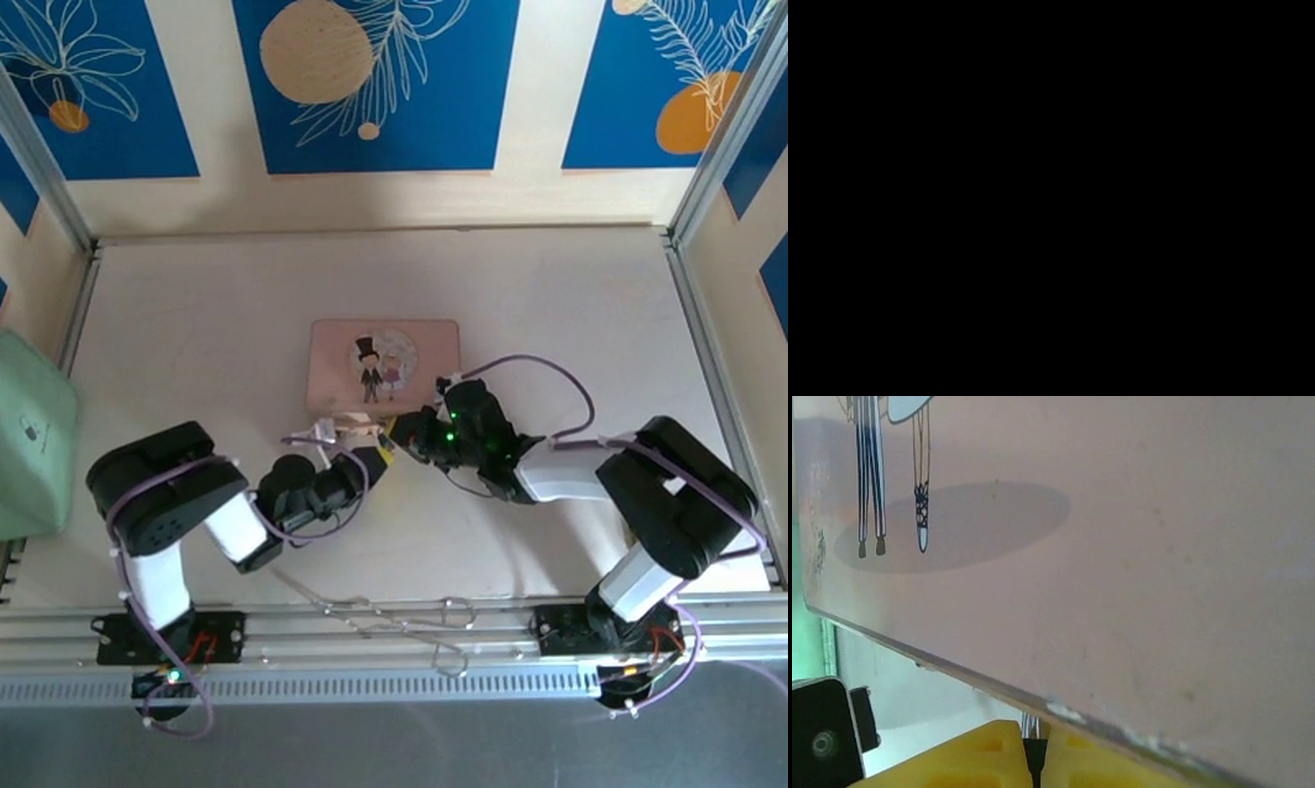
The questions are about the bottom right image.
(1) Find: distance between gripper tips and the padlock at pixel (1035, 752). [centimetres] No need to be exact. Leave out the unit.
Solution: 2
